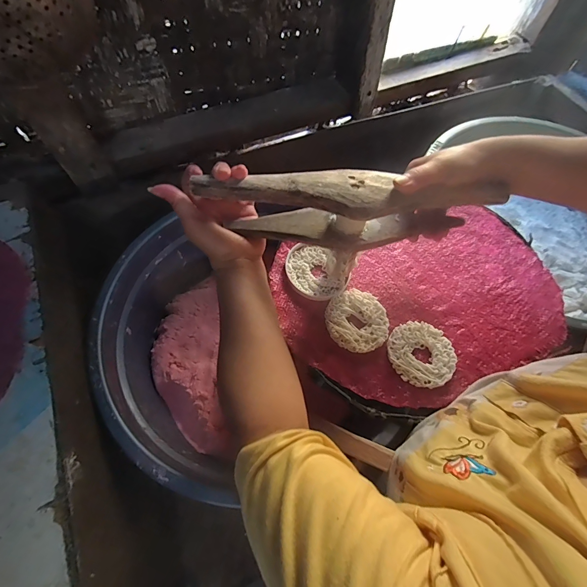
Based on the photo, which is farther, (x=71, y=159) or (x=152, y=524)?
(x=71, y=159)

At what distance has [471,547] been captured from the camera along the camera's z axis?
0.542 feet

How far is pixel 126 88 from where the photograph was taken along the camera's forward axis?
57.4 centimetres

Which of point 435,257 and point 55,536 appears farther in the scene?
point 435,257

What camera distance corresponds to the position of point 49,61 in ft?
1.151

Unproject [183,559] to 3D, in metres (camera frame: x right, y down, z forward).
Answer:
(-0.142, 0.344, 0.433)

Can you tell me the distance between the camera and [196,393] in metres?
0.485

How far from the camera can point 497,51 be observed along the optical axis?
0.742 m

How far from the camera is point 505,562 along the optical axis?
0.505ft

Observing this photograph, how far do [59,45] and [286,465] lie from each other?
1.494 ft

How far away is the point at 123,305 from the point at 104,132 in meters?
0.359

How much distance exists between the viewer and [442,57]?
712 mm

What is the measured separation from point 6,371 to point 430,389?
43.7 centimetres

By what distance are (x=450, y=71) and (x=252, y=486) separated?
85.4cm

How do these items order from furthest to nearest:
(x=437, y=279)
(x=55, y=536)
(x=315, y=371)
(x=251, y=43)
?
1. (x=251, y=43)
2. (x=437, y=279)
3. (x=315, y=371)
4. (x=55, y=536)

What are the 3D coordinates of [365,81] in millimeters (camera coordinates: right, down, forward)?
(133, -393, 619)

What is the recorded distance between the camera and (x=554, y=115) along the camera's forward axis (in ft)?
2.112

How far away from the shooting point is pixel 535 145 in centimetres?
31.8

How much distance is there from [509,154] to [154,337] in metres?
0.524

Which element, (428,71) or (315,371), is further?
(428,71)

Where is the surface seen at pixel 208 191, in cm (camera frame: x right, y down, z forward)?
(-8.3, -9.9, 32.4)

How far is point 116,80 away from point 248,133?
0.752ft

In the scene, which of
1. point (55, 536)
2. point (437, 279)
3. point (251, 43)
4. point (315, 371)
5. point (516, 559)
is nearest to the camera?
point (516, 559)
